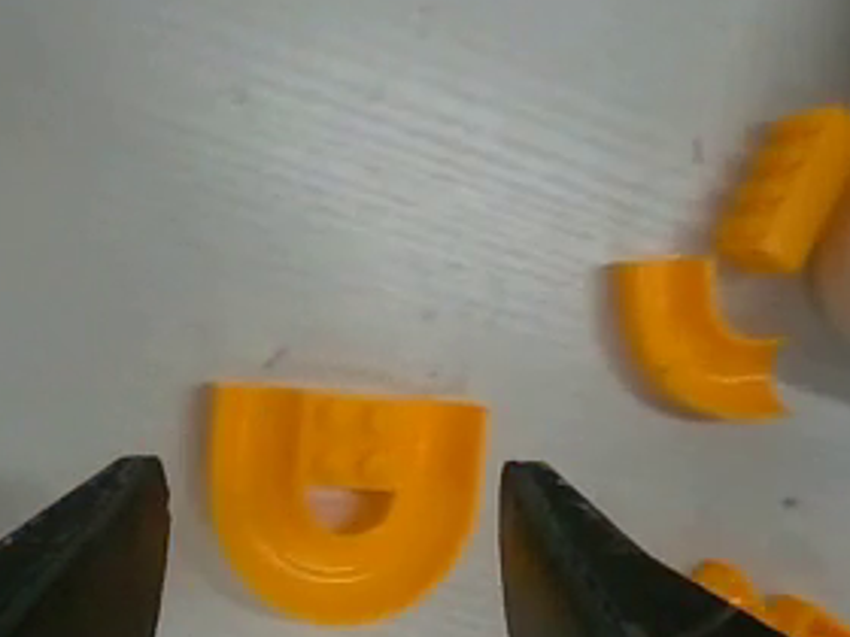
If you stood facing the lens, would the little orange brick at pixel (790, 189) be on your right compared to the orange arch?
Answer: No
After rotating this photo by 360 degrees, is the orange arch to the left or right of the little orange brick at pixel (790, 189)?
Answer: Left
Cropping in from just one edge, from which edge, top or bottom, would the little orange brick at pixel (790, 189) survive longer than the orange arch?
Answer: Bottom
A graduated filter darkens the photo progressively toward its bottom edge. Which of the little orange brick at pixel (790, 189) or the orange arch gets darkened more?
Answer: The orange arch
